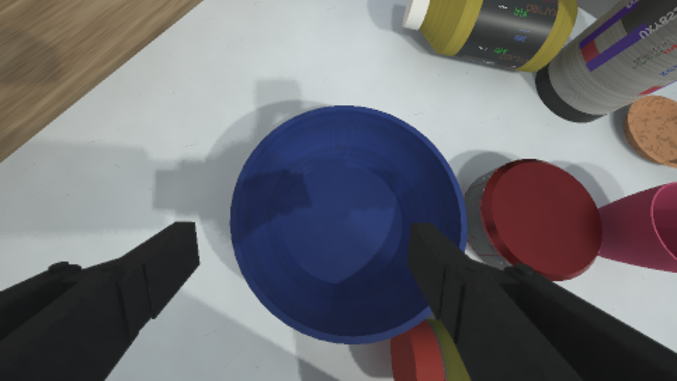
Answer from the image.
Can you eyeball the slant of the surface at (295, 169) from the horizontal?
55°
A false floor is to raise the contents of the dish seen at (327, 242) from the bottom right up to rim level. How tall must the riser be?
4.3 cm
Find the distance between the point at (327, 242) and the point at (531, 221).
13.9 cm
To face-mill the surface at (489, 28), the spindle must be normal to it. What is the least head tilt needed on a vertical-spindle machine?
56°
